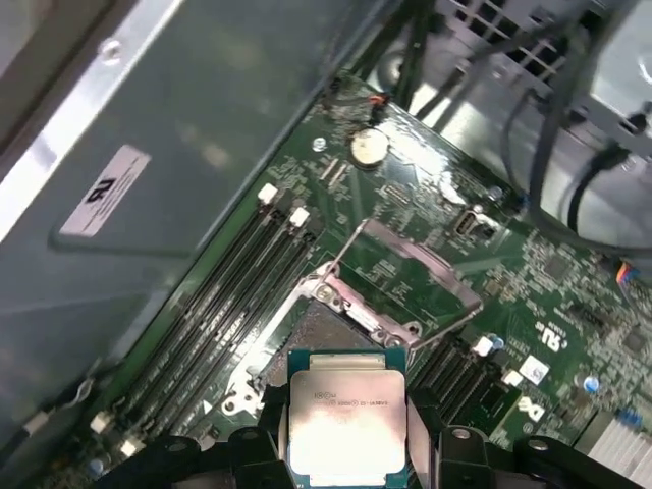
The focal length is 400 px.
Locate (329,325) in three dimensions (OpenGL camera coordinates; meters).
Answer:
(0.002, -0.041, -0.220)

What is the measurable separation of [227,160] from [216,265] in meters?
0.07

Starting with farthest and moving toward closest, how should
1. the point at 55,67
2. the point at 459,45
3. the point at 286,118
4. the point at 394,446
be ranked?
the point at 459,45 > the point at 286,118 > the point at 394,446 > the point at 55,67

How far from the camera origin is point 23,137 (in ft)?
0.25

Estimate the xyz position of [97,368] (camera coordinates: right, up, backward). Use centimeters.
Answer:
(-12.2, -6.3, -21.3)

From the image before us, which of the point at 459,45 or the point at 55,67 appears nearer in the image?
the point at 55,67

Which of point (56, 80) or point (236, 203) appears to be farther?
point (236, 203)

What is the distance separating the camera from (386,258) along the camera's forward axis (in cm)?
22.5

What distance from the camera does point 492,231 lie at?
219mm

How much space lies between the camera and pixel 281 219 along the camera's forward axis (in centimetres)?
21.9

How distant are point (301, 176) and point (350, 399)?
12.8 centimetres

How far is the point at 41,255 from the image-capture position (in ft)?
0.35

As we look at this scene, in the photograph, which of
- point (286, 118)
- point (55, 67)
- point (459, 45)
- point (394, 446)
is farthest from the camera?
point (459, 45)

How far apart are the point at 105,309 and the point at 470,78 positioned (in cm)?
23.3

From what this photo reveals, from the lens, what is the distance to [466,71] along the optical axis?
241 mm

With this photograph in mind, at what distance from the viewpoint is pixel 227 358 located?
8.84 inches

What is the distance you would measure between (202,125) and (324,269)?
0.356 ft

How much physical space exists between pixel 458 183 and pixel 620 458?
169 mm

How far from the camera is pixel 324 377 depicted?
0.15 metres

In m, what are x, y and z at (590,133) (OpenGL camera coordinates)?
(0.158, 0.069, -0.237)

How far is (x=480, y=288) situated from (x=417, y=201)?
0.197ft

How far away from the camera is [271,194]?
209 mm
